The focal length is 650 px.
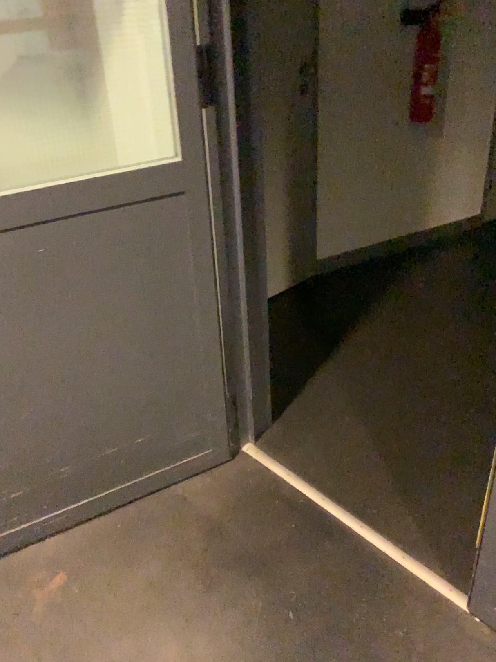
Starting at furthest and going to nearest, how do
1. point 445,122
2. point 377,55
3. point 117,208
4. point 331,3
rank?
point 445,122 → point 377,55 → point 331,3 → point 117,208

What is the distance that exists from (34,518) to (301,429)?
93cm

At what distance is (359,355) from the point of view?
2.69 metres

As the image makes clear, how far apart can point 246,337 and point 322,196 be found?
51.1 inches

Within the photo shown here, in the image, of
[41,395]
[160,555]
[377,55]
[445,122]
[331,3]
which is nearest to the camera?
[41,395]

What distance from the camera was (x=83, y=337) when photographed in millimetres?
1714

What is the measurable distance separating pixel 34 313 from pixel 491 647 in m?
1.37

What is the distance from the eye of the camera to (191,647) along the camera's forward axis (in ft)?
5.36

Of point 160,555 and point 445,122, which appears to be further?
point 445,122

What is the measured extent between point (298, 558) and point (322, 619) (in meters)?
0.20

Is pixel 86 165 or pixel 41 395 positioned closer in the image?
pixel 86 165

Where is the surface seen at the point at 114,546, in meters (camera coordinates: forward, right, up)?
(1.91, -0.39, -0.63)

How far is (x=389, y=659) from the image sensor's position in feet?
5.18

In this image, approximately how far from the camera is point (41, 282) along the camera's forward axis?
159 centimetres

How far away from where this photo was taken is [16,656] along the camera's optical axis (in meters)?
1.65

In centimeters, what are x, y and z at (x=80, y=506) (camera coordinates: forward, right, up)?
(196, -50, -52)

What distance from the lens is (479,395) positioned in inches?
95.0

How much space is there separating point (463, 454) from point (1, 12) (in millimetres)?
1802

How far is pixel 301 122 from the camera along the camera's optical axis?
9.48ft

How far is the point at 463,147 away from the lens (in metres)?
3.48

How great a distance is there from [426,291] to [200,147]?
5.77 ft

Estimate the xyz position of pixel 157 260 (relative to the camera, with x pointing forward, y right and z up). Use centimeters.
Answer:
(172, -24, 19)

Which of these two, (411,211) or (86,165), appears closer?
(86,165)
